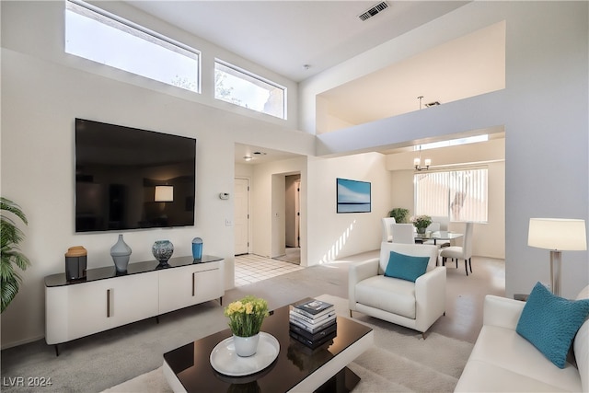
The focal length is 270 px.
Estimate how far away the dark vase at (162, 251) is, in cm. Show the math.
Edge pixels: (162, 240), (162, 266)
Physical size: about 31.9 cm
Size in pixels = 266 - 240 = 26 px
Depth = focal length * physical size / size in pixels = 270 * 31.9 / 26 = 331.3 cm
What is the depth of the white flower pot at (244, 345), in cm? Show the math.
Edge pixels: (233, 339), (259, 339)
Physical size: about 16.3 cm
Size in pixels = 259 - 233 = 26 px
Depth = focal length * physical size / size in pixels = 270 * 16.3 / 26 = 169.3 cm
